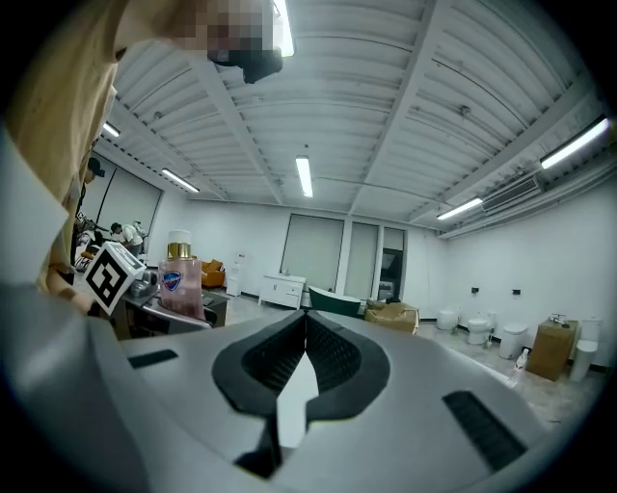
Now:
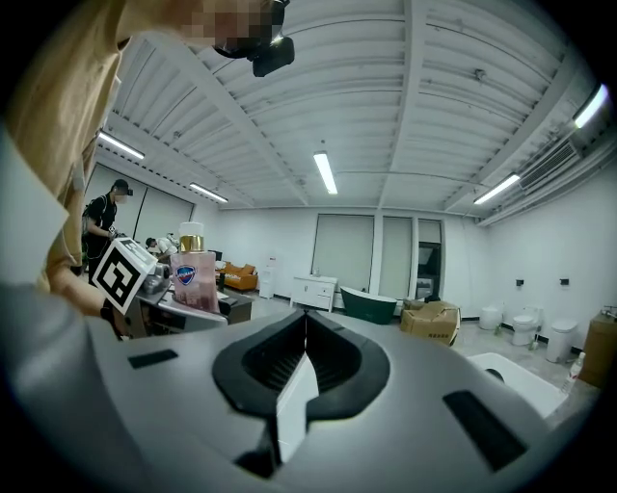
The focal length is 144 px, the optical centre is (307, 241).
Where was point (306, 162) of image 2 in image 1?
[286, 163]
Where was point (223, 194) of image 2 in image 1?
[194, 184]
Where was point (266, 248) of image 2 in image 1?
[235, 244]
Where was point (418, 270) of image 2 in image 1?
[381, 273]
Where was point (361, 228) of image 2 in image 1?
[330, 231]
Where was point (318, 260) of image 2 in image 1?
[288, 259]
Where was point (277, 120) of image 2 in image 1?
[265, 118]
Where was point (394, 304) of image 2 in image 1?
[358, 304]
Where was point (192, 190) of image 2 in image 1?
[162, 175]
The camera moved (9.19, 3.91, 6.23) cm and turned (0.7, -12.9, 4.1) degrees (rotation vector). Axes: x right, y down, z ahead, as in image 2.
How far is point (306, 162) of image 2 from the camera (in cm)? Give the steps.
In image 1: (286, 163)
Lens distortion: small
Corrected for the turn = (286, 163) rotated by (-0.7, 12.9, -4.1) degrees = (313, 167)
Shift in x = 313 - 306 = 7 px, too small to triangulate
Depth by eye: about 237.7 cm
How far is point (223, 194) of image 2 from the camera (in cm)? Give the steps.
In image 1: (194, 184)
Lens distortion: too large to triangulate
Depth by eye: about 408.2 cm
